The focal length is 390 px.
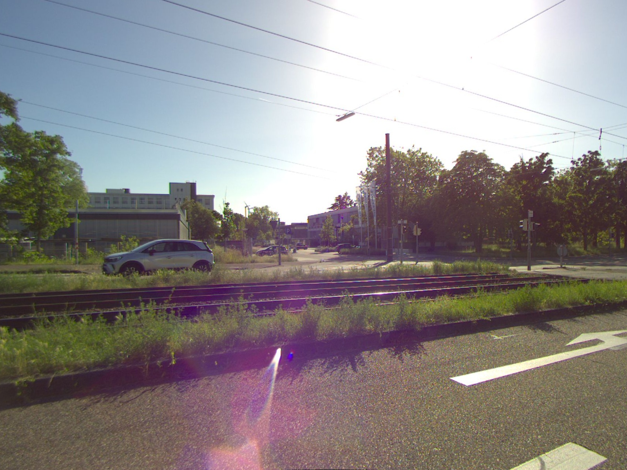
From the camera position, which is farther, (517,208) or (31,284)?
(517,208)

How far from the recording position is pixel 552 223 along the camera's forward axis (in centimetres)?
5748

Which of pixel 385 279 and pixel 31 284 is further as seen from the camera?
pixel 385 279

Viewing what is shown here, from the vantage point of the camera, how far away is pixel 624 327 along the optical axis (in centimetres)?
636

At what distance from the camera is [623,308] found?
27.1 ft

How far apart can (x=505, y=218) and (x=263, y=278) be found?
131 feet

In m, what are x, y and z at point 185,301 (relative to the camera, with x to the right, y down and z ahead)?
(-2.84, 1.43, 8.74)

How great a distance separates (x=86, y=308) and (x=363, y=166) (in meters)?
60.1

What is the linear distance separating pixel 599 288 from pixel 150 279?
12050 mm

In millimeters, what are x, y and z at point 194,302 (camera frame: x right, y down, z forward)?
(-2661, 1455, 8760)

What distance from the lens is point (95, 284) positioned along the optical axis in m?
11.0

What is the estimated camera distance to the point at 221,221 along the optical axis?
107ft

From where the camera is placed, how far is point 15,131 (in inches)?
938

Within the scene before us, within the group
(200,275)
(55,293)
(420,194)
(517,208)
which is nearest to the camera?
(55,293)

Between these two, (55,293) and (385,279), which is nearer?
(55,293)

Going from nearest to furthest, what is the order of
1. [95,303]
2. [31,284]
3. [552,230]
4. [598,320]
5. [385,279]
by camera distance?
[598,320]
[95,303]
[31,284]
[385,279]
[552,230]

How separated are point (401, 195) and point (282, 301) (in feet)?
182

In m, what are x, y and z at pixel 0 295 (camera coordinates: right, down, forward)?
(-7.08, 1.32, 9.07)

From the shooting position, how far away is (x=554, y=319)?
7064mm

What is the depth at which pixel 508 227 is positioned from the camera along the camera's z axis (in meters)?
40.6

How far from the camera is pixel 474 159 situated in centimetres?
4758

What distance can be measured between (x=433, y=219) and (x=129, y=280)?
4267 centimetres

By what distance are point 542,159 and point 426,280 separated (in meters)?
41.6
